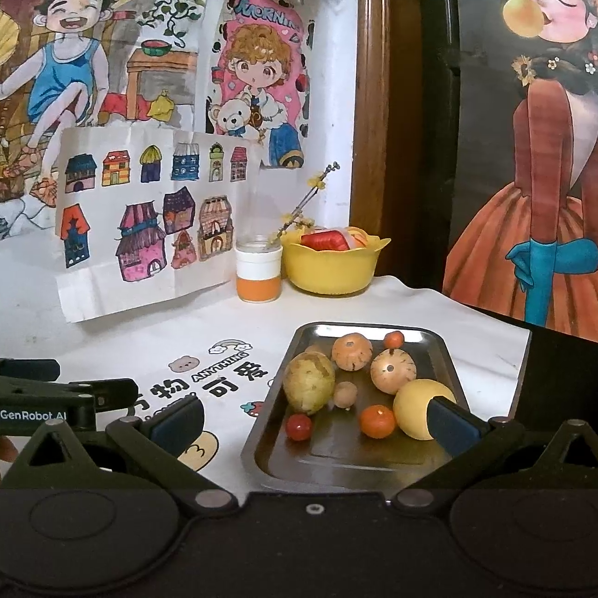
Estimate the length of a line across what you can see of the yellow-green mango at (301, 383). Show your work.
Physical span: about 5.1 cm
Endpoints: (282, 383), (335, 383)
Span in pixels = 335 - 282 = 53 px
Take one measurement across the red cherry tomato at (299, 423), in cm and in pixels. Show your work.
Physical span: about 2.6 cm
Endpoints: (299, 413), (299, 442)
Span in pixels = 442 - 413 = 29 px
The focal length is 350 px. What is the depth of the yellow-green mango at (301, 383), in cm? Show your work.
Distance from the camera = focal length * physical span / span in pixels = 350 * 5.1 / 53 = 33.7 cm
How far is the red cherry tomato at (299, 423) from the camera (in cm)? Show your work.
Distance from the camera = focal length * physical span / span in pixels = 350 * 2.6 / 29 = 31.4 cm
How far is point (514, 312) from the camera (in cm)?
81.4
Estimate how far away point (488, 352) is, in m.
0.473
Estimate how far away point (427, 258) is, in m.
0.914
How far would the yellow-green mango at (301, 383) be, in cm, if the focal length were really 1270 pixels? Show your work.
Distance from the camera = focal length * physical span / span in pixels = 1270 * 5.1 / 53 = 122.2 cm
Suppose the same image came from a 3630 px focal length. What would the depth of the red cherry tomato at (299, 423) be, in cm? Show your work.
Distance from the camera = focal length * physical span / span in pixels = 3630 * 2.6 / 29 = 325.4 cm
